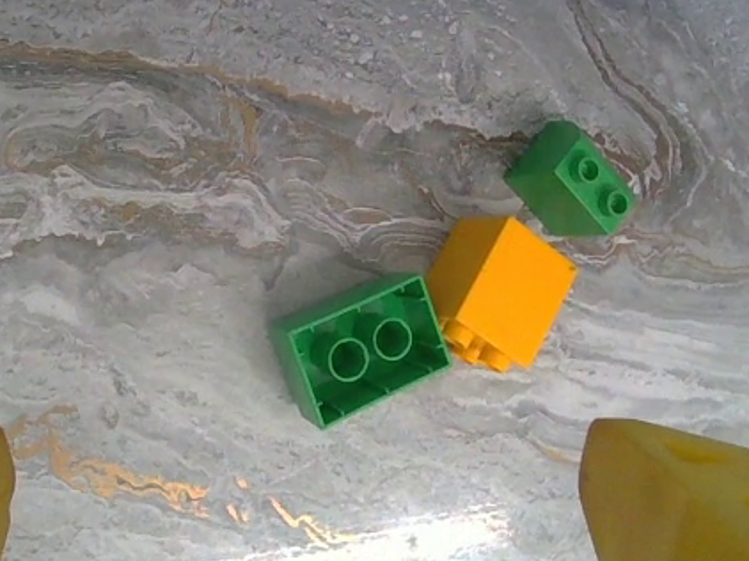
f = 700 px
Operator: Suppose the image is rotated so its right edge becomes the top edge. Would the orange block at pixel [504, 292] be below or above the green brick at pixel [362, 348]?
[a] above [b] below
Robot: a
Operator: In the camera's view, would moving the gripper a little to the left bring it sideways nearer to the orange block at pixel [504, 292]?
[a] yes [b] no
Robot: b
